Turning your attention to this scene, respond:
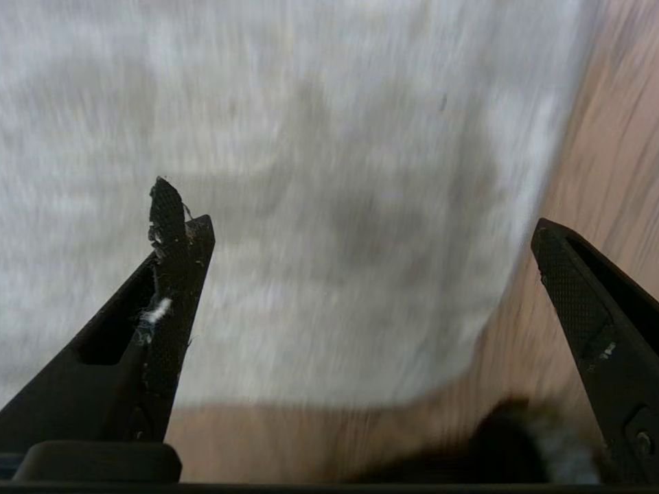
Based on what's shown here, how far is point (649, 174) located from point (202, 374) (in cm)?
42.4

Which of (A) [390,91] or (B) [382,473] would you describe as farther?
(B) [382,473]

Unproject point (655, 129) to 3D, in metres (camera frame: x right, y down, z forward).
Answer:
(0.251, -0.091, 0.338)

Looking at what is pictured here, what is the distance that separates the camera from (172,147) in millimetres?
289

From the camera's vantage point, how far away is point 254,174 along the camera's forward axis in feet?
1.009

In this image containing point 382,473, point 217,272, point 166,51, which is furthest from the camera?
point 382,473

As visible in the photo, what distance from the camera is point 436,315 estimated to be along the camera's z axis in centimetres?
41.7

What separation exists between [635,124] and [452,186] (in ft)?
0.484

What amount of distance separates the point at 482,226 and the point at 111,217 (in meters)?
0.278

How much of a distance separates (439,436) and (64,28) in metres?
0.529

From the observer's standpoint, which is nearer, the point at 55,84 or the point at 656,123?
the point at 55,84

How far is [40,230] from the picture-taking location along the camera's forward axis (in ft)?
1.020

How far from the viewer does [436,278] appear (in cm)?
39.5

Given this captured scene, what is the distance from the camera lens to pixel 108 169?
0.292 m

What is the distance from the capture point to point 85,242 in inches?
12.63

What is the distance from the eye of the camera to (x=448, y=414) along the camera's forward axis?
1.680 ft

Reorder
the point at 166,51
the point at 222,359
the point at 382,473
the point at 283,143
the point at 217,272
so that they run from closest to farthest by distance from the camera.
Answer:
the point at 166,51 < the point at 283,143 < the point at 217,272 < the point at 222,359 < the point at 382,473

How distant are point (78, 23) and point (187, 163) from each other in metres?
0.094

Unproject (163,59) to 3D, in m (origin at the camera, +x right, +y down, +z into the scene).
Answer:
(-0.094, -0.106, 0.257)

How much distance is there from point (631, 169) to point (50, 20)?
412mm

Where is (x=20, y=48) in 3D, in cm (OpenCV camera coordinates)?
(-16.7, -10.7, 24.5)

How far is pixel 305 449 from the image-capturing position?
0.511 m
